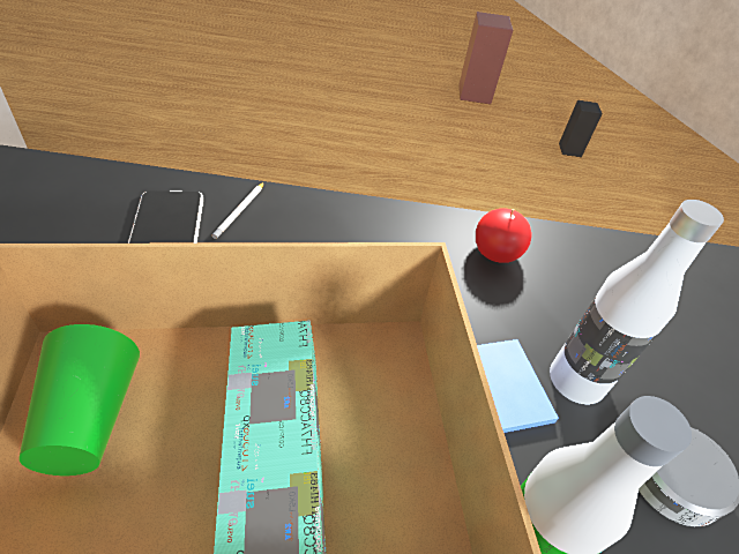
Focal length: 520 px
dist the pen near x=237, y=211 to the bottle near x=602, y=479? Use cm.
I get 52.1 centimeters.

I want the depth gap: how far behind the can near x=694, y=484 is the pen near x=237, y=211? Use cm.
Roughly 21.8 centimeters.

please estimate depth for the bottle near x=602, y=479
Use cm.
28.2 centimeters or so.

